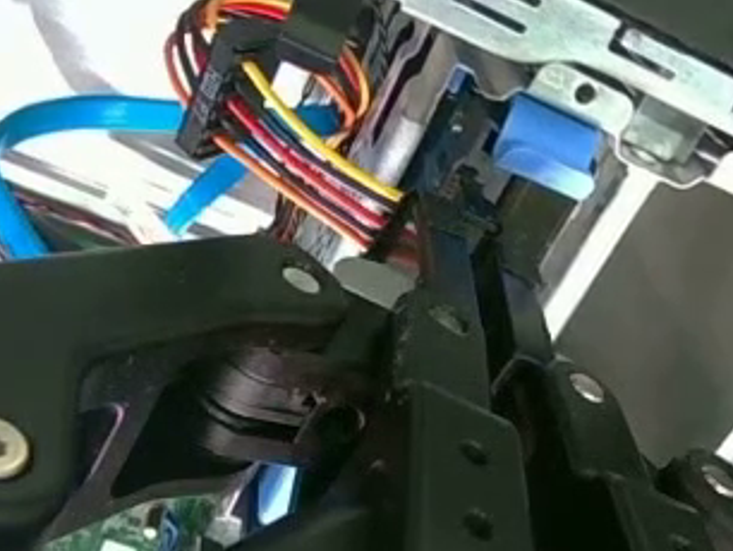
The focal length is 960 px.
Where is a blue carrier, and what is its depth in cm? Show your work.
Pixel: (542, 142)
Endpoints: (501, 127), (594, 166)
Apparent size = √((594 − 501)² + (166 − 127)²) = 101 px
Physical size ≈ 1.7 cm
Depth = focal length × physical size / apparent size = 960 × 1.7 / 101 = 16.2 cm
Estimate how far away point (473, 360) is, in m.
0.117
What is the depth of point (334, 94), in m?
0.213
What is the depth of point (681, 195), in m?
0.271
